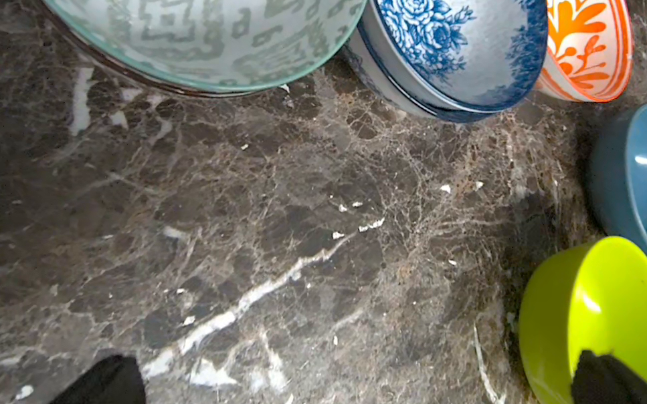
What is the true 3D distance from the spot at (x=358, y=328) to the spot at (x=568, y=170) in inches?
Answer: 8.3 in
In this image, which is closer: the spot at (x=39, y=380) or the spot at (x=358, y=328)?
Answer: the spot at (x=39, y=380)
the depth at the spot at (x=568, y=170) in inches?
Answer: 13.0 in
